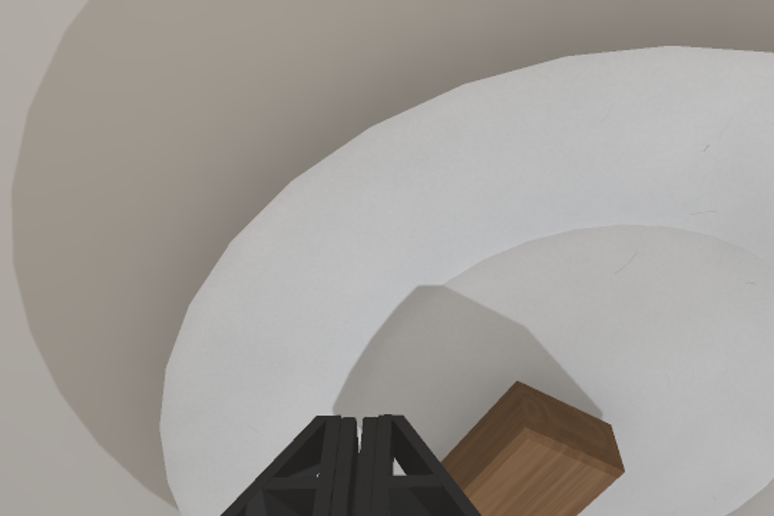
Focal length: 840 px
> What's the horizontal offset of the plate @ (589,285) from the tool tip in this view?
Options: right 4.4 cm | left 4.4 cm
right 4.4 cm
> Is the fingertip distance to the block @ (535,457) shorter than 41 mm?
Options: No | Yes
No
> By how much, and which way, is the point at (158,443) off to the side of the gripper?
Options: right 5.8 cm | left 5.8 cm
left 5.8 cm
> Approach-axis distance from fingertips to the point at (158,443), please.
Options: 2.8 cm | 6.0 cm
6.0 cm
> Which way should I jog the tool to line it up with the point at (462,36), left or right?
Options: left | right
right
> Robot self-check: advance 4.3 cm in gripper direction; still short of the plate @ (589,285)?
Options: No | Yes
Yes
